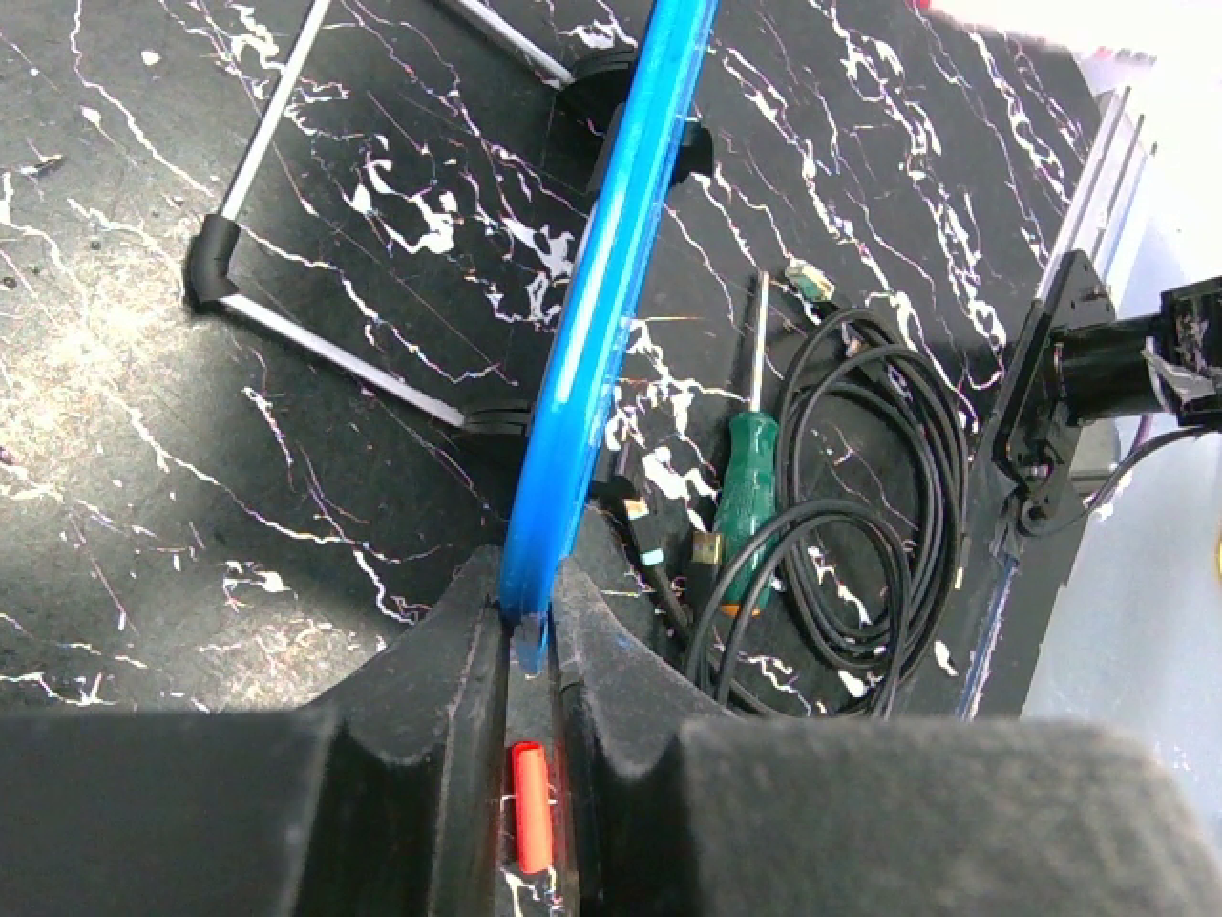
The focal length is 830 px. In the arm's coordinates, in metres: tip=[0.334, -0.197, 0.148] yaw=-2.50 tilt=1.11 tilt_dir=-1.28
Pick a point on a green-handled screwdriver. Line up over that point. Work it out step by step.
Green-handled screwdriver: at (747, 511)
Going straight down, the gripper lands at: (291, 567)
Gap right in the picture ≈ 0.186 m
Gap up in the picture ≈ 0.025 m
Picture right, in the arm's axes = (cos(yaw), sin(yaw)) = (cos(-2.50), sin(-2.50)) = (-0.801, -0.598)
Picture up, in the arm's axes = (-sin(yaw), cos(yaw)) = (0.598, -0.801)
Move = gap right * picture right + gap up * picture up = 0.186 * (-0.801, -0.598) + 0.025 * (0.598, -0.801) = (-0.134, -0.131) m
Target = tip + move = (0.334, -0.197) + (-0.134, -0.131) = (0.200, -0.328) m
Length of the move = sqrt((-0.134)^2 + (-0.131)^2) = 0.187 m
Lined up before the move (within 0.02 m)? 0.187 >= 0.02, so no
